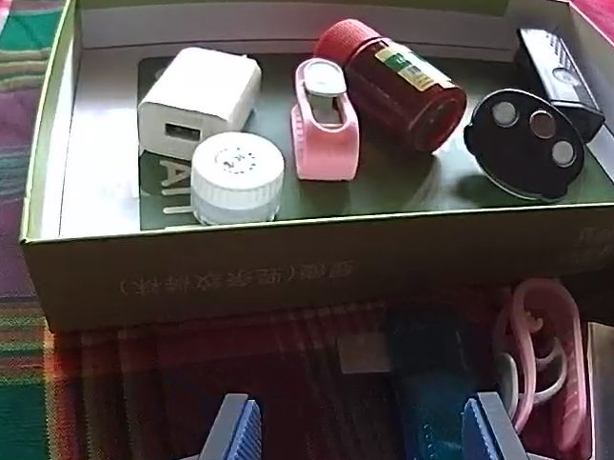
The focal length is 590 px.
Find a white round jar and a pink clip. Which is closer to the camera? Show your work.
White round jar: pixel (238, 178), depth ≈ 16.0 cm
Pink clip: pixel (326, 121), depth ≈ 19.1 cm
Compare the depths: 16.0 < 19.1
Answer: white round jar
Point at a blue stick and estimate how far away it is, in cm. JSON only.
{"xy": [436, 421], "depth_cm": 13.5}
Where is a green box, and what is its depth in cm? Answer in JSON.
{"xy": [360, 269], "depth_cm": 15.2}
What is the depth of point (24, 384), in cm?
13.0
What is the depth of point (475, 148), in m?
0.207
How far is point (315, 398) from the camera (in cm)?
14.6
